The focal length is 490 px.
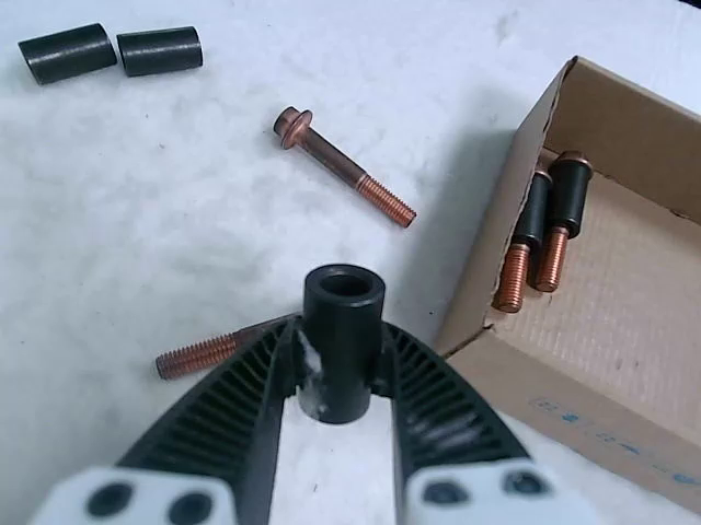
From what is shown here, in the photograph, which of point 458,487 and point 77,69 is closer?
point 458,487

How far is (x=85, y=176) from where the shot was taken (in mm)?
201

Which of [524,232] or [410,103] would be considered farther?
[410,103]

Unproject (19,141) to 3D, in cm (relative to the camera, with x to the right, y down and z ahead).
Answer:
(-14.0, -5.0, 20.2)

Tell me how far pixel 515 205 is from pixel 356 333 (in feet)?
0.330

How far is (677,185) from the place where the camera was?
24.8 centimetres

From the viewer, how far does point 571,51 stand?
1.005ft

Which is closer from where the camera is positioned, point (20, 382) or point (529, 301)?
point (20, 382)

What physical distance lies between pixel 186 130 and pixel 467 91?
149 mm

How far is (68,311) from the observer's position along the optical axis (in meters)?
0.177

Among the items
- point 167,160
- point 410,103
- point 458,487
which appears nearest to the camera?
point 458,487

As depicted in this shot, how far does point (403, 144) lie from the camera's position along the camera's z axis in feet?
0.803

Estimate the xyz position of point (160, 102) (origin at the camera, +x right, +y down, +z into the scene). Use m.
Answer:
(-0.091, -0.073, 0.226)

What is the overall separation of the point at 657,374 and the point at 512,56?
19.1cm

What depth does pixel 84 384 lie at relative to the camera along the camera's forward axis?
16.7cm

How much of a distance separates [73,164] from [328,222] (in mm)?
106

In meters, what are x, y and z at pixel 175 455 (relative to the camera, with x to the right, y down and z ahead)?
(-0.032, 0.033, 0.085)

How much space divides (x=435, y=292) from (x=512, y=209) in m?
0.048

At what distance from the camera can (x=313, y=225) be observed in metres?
0.213

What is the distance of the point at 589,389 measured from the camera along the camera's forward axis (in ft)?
0.508

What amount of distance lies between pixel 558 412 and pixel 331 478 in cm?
8.2

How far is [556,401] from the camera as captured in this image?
0.169 meters

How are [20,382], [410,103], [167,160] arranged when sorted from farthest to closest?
[410,103], [167,160], [20,382]
